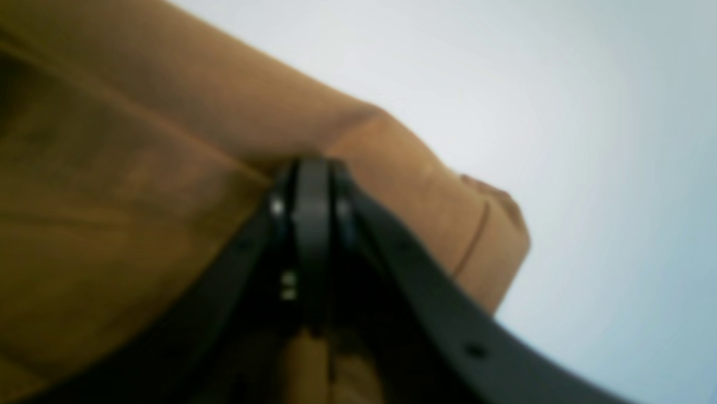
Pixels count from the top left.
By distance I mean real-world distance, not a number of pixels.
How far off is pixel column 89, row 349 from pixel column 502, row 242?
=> 132 millimeters
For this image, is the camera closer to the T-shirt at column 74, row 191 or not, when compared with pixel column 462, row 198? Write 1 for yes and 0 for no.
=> 1
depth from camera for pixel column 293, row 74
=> 118 millimeters
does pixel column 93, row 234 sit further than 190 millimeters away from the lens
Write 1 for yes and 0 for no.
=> 0
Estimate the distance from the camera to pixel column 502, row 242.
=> 144 millimeters
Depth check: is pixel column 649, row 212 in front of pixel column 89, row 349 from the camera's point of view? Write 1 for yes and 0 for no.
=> 0
